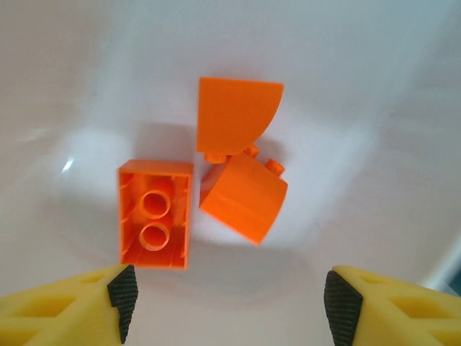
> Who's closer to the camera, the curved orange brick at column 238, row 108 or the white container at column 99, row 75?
It's the curved orange brick.
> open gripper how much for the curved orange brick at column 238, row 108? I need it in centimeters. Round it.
The curved orange brick at column 238, row 108: about 3 centimeters.
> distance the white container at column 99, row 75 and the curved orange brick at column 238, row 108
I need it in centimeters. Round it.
About 7 centimeters.
